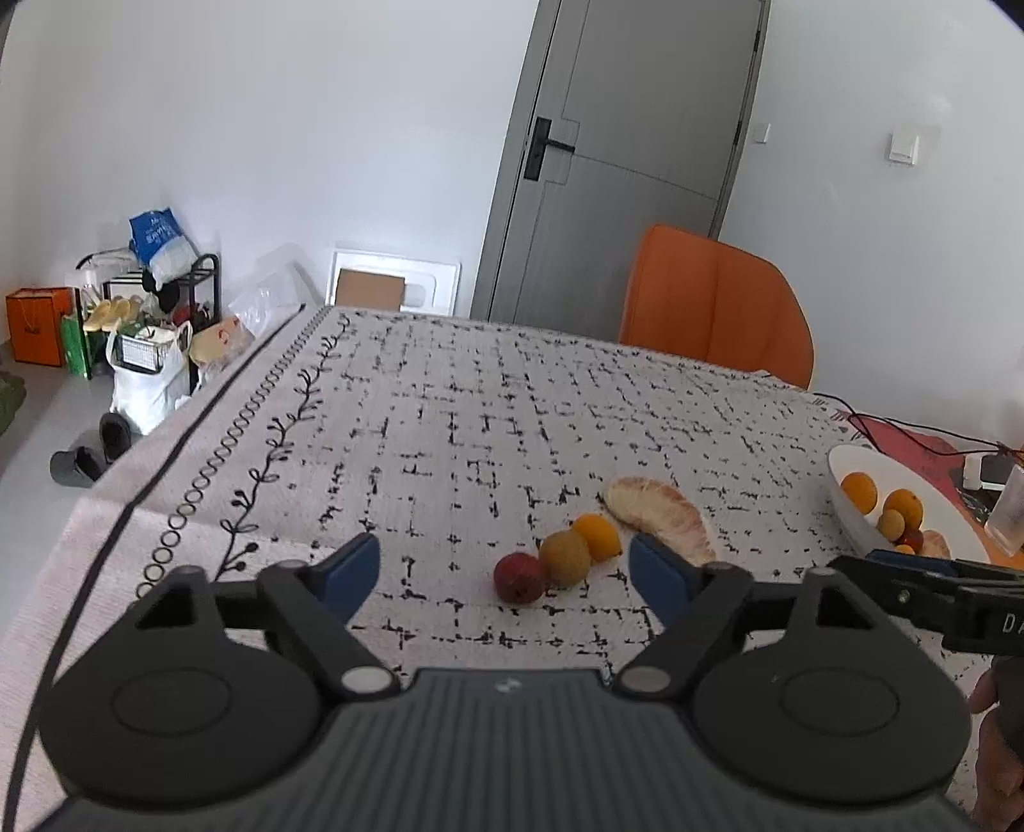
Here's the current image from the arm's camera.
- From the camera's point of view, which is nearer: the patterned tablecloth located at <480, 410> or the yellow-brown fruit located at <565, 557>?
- the yellow-brown fruit
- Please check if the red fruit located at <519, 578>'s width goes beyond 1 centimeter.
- yep
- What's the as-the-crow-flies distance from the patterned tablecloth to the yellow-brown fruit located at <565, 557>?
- roughly 16.1 centimeters
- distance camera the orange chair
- roughly 85.6 centimeters
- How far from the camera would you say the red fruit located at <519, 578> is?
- roughly 20.4 centimeters
